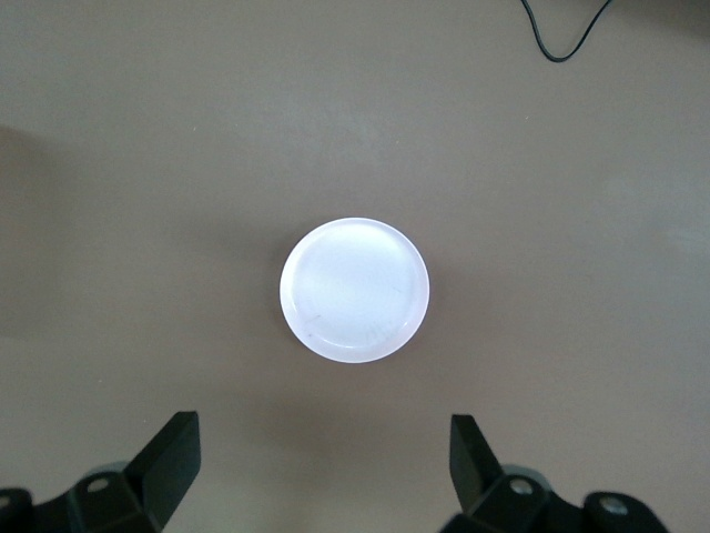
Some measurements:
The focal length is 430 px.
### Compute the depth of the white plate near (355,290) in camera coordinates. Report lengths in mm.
Relative to the camera, the white plate near (355,290) sits at a depth of 549 millimeters.

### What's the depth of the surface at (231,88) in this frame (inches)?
The surface at (231,88) lies at roughly 19.7 inches from the camera.

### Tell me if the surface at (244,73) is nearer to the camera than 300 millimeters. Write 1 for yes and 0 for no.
0

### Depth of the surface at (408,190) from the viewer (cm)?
The surface at (408,190) has a depth from the camera of 53.1 centimeters.

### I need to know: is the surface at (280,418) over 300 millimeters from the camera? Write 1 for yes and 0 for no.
1

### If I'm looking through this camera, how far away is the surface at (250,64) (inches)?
The surface at (250,64) sits 19.5 inches from the camera.

